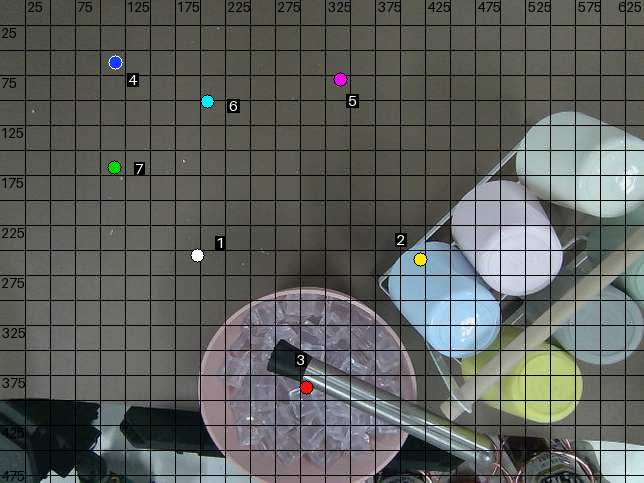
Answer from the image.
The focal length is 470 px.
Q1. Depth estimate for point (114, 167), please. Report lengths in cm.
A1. Roughly 49 centimeters

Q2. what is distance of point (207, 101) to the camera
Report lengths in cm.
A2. Roughly 48 centimeters

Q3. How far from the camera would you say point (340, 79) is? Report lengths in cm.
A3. Roughly 47 centimeters

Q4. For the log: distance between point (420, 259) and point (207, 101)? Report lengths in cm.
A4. Roughly 27 centimeters

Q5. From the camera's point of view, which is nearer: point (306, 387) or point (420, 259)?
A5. Point (420, 259)

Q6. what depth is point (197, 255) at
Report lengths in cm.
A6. Roughly 50 centimeters

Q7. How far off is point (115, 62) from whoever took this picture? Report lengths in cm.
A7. Roughly 47 centimeters

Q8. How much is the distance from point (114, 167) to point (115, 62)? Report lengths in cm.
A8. Roughly 11 centimeters

